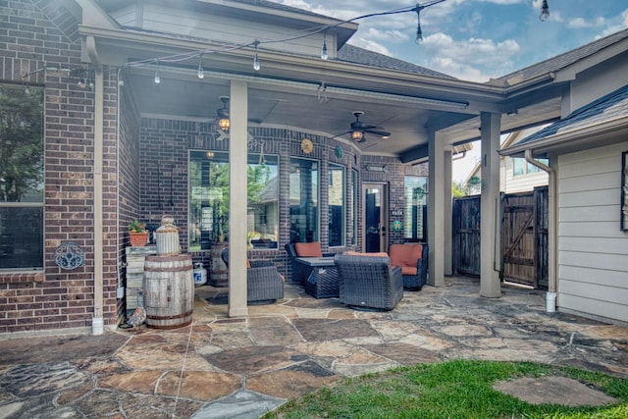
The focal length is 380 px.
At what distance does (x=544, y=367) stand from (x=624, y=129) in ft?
8.41

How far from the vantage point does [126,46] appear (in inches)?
151

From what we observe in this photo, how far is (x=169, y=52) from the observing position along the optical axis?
396cm

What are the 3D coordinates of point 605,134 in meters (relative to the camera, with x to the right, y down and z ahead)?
(3.09, -0.79, 4.06)

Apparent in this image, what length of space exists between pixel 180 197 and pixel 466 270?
6.14m

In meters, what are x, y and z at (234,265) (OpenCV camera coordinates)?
(-0.93, 0.65, 4.46)

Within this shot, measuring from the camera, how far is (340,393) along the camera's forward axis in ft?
8.19

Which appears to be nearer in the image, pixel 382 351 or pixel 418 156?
pixel 382 351

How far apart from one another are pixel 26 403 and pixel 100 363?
0.68 m

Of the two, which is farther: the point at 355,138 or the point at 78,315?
the point at 355,138

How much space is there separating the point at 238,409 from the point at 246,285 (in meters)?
2.45

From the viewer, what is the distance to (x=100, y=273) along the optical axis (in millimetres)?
3854

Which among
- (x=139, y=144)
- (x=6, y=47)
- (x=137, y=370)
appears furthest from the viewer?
(x=139, y=144)

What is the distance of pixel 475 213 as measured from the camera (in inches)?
323

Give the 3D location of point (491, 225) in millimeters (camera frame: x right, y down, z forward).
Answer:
(2701, 239, 5848)

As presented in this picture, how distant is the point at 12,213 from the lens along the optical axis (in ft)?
12.2

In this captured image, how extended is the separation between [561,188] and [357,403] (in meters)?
4.28

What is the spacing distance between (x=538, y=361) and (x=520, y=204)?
4724mm

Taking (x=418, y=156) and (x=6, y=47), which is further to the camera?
(x=418, y=156)

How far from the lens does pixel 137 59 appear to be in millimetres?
4043

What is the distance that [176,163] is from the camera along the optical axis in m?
6.82

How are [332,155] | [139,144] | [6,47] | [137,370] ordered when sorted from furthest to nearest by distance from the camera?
[332,155] > [139,144] > [6,47] > [137,370]

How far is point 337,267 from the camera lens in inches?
199
